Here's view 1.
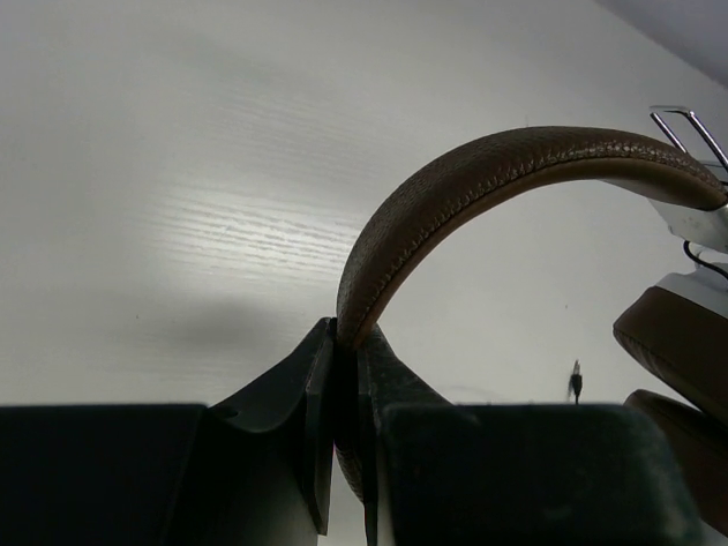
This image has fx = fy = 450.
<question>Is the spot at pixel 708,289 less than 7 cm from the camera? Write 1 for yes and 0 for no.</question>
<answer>0</answer>
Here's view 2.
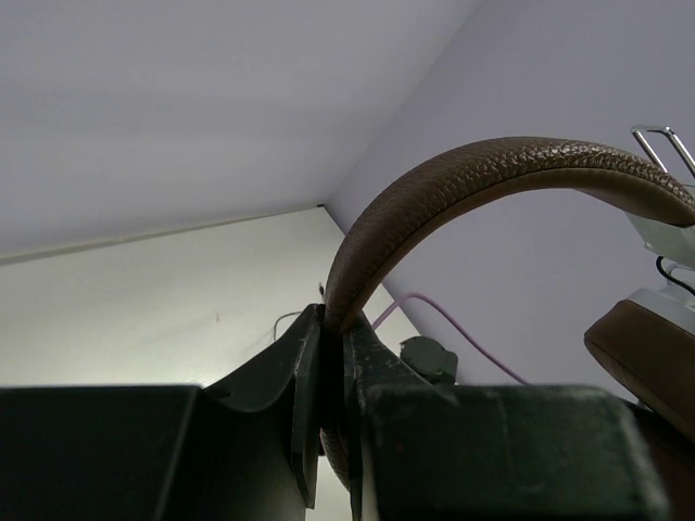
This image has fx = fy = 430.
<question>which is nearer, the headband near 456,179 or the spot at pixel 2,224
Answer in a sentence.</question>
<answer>Comparing the headband near 456,179 and the spot at pixel 2,224, the smaller distance from the camera belongs to the headband near 456,179.</answer>
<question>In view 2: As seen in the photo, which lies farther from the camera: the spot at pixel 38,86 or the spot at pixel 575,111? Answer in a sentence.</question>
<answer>Between the spot at pixel 38,86 and the spot at pixel 575,111, the one lying at greater depth is the spot at pixel 575,111.</answer>
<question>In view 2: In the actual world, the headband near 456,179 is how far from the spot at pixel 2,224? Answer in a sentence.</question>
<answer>The 3D distance between the headband near 456,179 and the spot at pixel 2,224 comes to 66.9 cm.</answer>
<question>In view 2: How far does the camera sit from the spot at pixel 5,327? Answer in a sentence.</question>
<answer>The camera's distance to the spot at pixel 5,327 comes out to 55.3 cm.</answer>
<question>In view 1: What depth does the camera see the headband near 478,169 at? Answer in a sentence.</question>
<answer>The distance from the camera to the headband near 478,169 is 11.2 cm.</answer>
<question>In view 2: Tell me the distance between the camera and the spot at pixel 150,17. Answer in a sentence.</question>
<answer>The spot at pixel 150,17 has a depth from the camera of 45.9 cm.</answer>
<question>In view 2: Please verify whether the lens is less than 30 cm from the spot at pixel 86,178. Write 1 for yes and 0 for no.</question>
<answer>0</answer>
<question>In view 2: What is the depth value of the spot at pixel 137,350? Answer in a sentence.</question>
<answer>From the lens, the spot at pixel 137,350 is about 63.3 cm away.</answer>
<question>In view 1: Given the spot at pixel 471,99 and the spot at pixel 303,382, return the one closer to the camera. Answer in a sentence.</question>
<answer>For the spot at pixel 471,99 versus the spot at pixel 303,382, closer to the camera is the spot at pixel 303,382.</answer>
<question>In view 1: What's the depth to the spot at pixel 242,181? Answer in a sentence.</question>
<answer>The depth of the spot at pixel 242,181 is 28.4 cm.</answer>
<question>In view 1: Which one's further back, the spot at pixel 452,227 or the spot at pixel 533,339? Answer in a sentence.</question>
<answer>Looking at the spot at pixel 452,227 and the spot at pixel 533,339, the one further back is the spot at pixel 533,339.</answer>
